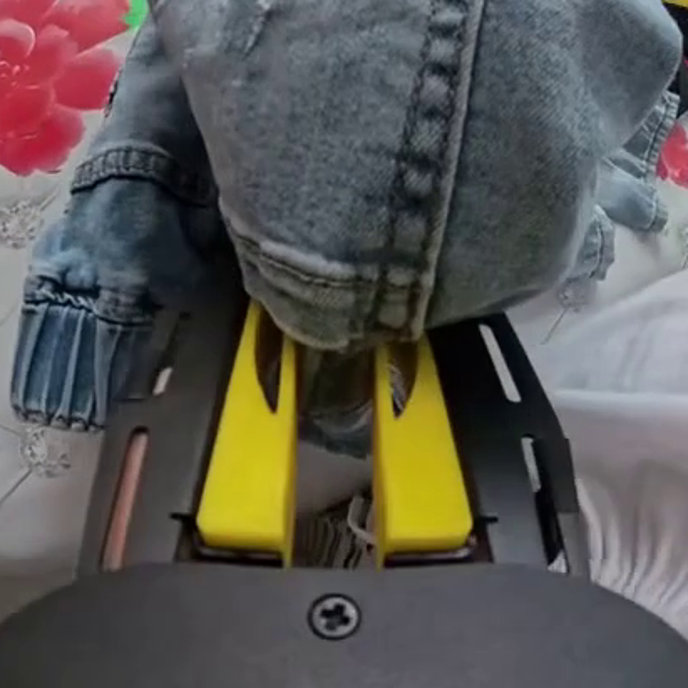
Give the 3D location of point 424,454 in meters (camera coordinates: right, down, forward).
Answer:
(0.013, 0.019, 0.078)

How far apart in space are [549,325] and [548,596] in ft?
1.067

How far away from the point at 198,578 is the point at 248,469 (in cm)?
2.1

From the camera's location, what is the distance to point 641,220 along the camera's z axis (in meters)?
0.386

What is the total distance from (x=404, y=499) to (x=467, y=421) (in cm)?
1.9

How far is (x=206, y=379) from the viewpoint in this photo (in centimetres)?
8.5

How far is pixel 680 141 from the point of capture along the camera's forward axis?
449mm

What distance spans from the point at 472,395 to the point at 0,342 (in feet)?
0.940

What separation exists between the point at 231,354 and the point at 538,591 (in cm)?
6.6

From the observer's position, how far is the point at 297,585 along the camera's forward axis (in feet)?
0.184

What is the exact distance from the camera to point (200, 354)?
0.089 meters

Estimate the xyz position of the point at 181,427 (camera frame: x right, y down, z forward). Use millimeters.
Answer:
(-27, 15, 78)

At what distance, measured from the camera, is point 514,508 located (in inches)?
2.76

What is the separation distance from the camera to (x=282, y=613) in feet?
0.176

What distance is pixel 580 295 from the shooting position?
1.183ft

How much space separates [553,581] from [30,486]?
0.289 meters

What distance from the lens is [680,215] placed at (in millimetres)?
421

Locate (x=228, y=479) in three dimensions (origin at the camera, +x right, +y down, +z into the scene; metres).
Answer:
(-0.018, 0.022, 0.073)
